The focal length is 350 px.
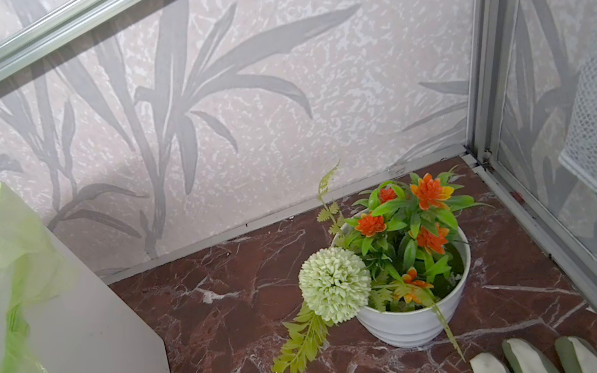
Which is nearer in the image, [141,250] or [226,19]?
[226,19]

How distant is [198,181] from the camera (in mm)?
580

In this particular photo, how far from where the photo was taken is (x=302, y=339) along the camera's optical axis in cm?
33.9

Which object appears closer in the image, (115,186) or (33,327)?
(33,327)

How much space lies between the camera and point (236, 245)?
59.6cm

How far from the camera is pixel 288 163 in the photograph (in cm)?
60.0

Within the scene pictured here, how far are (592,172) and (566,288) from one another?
0.207 m

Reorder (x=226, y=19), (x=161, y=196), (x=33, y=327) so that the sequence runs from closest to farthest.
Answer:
1. (x=33, y=327)
2. (x=226, y=19)
3. (x=161, y=196)

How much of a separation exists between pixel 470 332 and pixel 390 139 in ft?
0.995

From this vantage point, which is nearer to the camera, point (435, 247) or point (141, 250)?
point (435, 247)

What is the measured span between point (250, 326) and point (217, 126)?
0.935 feet

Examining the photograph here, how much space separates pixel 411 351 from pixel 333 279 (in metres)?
0.171

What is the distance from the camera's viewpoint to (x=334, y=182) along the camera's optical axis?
644 mm

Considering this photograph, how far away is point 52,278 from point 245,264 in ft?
1.057

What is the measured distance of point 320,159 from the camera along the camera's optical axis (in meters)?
0.611

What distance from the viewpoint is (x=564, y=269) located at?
0.457 metres

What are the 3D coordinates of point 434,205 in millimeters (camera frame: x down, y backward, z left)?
(16, -305, -105)

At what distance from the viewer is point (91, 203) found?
0.556 meters

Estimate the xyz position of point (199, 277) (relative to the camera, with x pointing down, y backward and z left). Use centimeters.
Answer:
(14.8, -56.8, 17.2)

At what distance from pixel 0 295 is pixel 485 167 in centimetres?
65.7

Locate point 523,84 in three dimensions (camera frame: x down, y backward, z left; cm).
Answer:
(-11.8, -52.9, -28.1)

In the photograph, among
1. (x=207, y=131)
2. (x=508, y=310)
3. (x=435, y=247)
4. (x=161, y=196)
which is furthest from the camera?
(x=161, y=196)

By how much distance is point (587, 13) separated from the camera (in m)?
0.414
